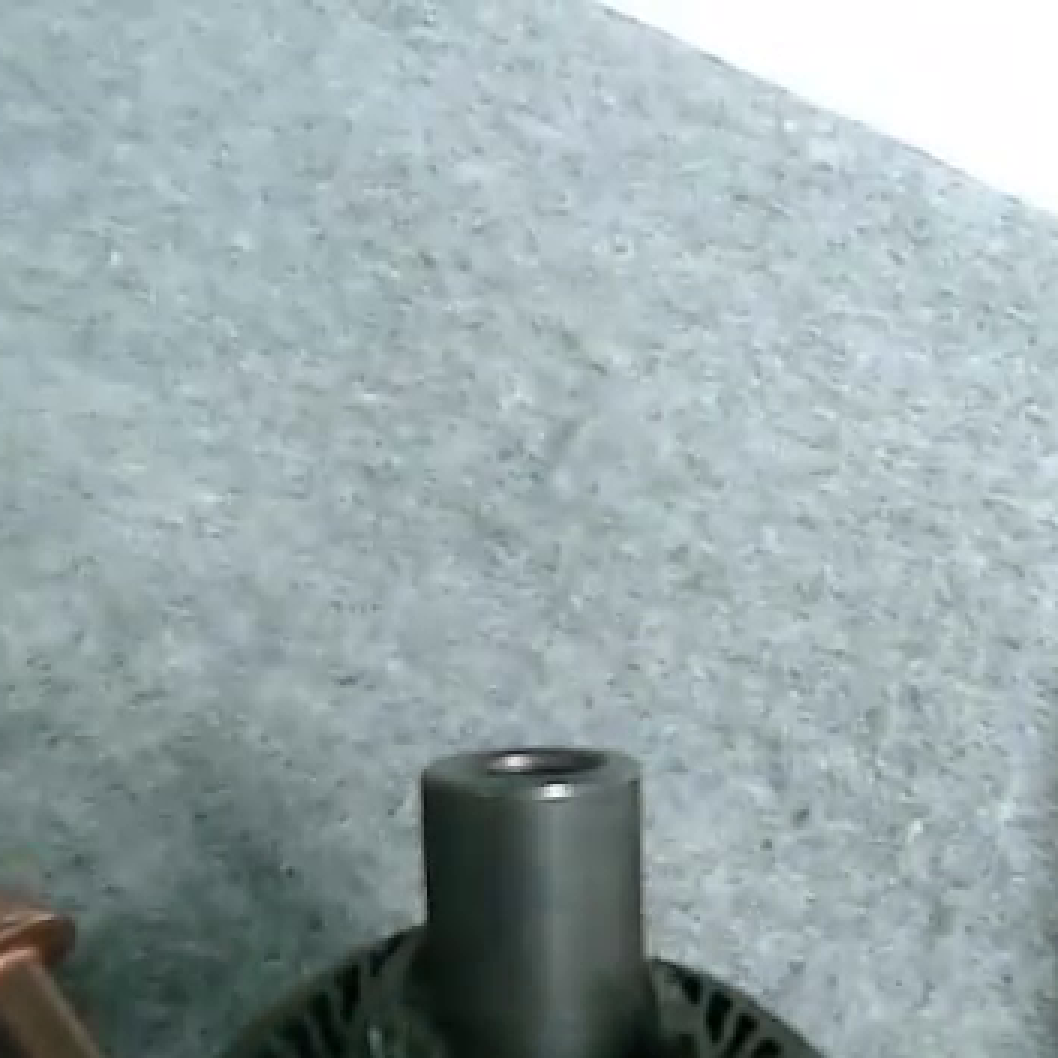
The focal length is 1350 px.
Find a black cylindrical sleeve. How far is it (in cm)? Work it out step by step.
Pixel: (527, 906)
Edge pixels: (423, 984), (651, 968)
Size in pixels = √((651 − 423)² + (984 − 968)²) = 229 px
Real size ≈ 2.0 cm
Distance from the camera = focal length × real size ÷ size in pixels = 1350 × 2.0 ÷ 229 = 11.8 cm
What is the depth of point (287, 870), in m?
0.196
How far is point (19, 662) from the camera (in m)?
0.205
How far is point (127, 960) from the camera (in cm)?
18.2
